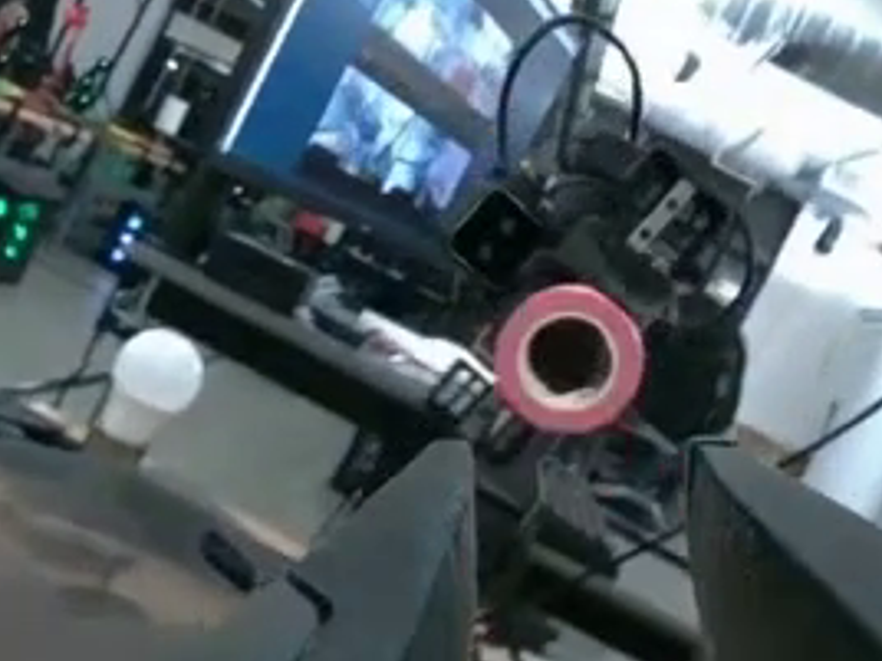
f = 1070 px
> Jaw opening for the red tape roll? Report lengths in cm. No need to be exact.
6
> Estimate how far from the lens the red tape roll is. Report lengths in cm. No need to be exact.
46
